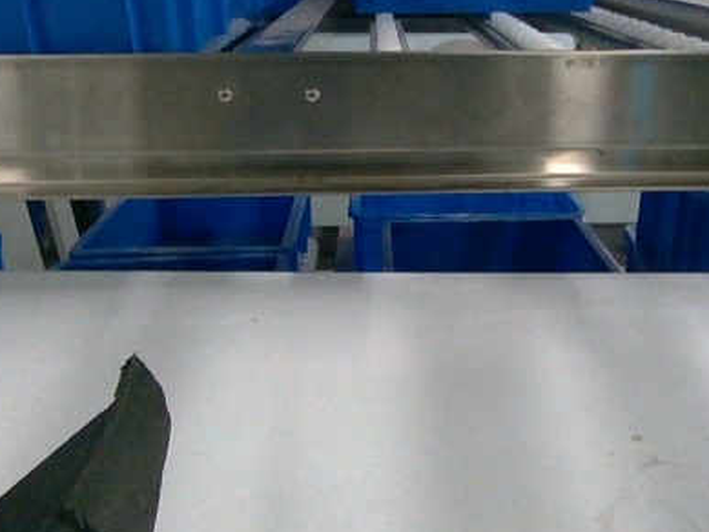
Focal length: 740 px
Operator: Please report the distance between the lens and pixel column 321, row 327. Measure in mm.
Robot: roughly 539 mm
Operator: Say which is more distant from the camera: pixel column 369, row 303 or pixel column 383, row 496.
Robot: pixel column 369, row 303
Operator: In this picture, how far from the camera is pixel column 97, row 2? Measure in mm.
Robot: roughly 477 mm
